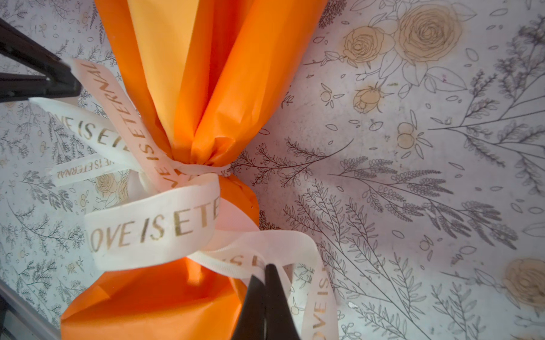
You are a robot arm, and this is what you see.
1. In this picture, how far from the camera is the spot at 439,248?
5.6 in
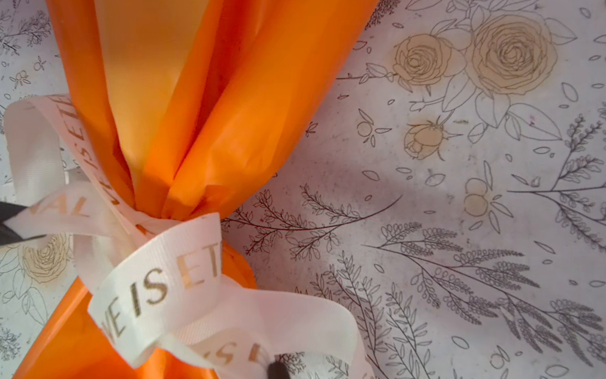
2. In this picture, how far from the camera is the spot at 149,72?
5.0 in
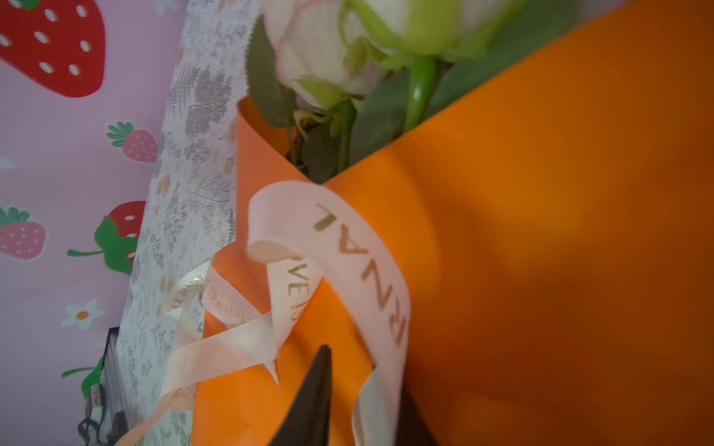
3. In this picture, how far from the camera is the spot at 315,384?
2.9 in
